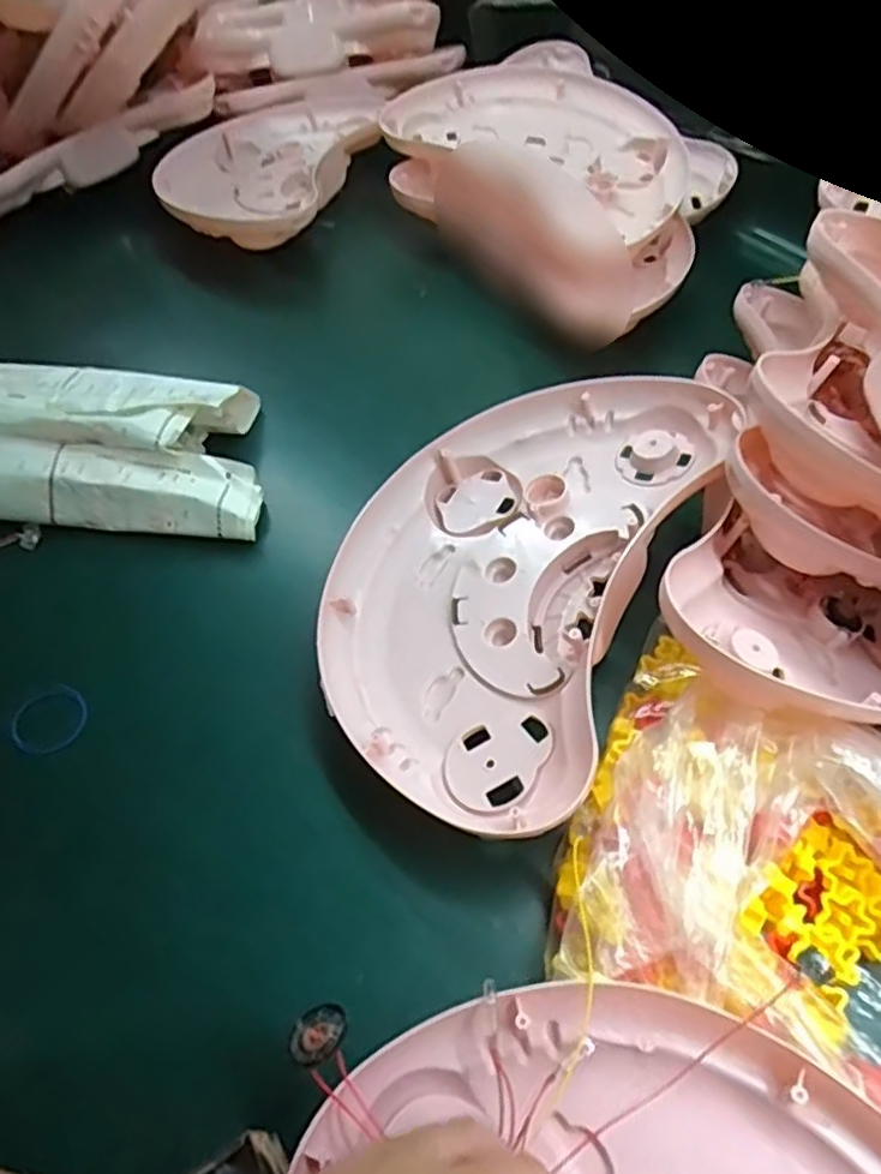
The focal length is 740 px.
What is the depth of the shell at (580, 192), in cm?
81.0
